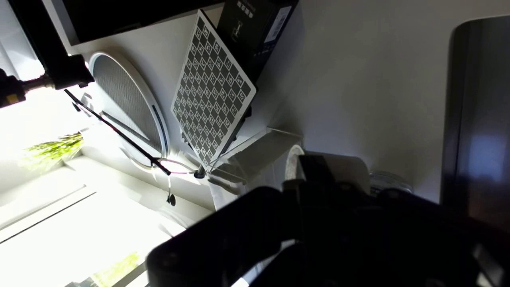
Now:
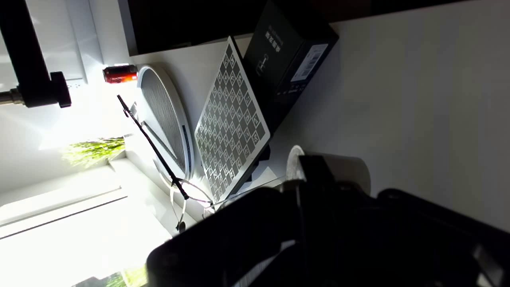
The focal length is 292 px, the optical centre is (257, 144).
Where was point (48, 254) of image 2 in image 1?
[25, 264]
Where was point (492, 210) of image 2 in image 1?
[428, 114]
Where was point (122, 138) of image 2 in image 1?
[79, 134]
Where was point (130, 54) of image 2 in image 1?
[72, 43]
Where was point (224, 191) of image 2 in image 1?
[215, 153]
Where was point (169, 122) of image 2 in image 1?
[135, 105]
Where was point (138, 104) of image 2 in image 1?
[91, 95]
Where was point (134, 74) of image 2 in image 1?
hidden
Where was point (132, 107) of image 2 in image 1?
[83, 99]
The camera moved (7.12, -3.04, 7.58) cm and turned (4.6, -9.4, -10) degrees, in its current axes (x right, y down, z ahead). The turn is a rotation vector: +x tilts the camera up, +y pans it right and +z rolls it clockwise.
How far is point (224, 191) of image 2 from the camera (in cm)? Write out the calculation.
Match in image 1: (215, 153)
Lens distortion: small
Without the rotation = (215, 153) rotated by (-4.6, 9.4, 10) degrees = (260, 173)
Disparity in x = 260 − 224 = 36 px
Pixels from centre = 260 − 257 = 3 px
Depth = (focal length × move right − pixels from centre × move ahead) / disparity = (292 × 7.12 − 3 × 7.58) / 36 = (2079.04 − 22.74) / 36 = 2056.3 / 36 = 57.1 cm
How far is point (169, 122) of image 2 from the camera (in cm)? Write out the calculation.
Match in image 1: (135, 105)
Lens distortion: small
Without the rotation = (135, 105) rotated by (-4.6, 9.4, 10) degrees = (195, 115)
Disparity in x = 195 − 169 = 26 px
Pixels from centre = 195 − 257 = -62 px
Depth = (focal length × move right − pixels from centre × move ahead) / disparity = (292 × 7.12 − (-62) × 7.58) / 26 = (2079.04 − (-469.96)) / 26 = 2549 / 26 = 98.0 cm
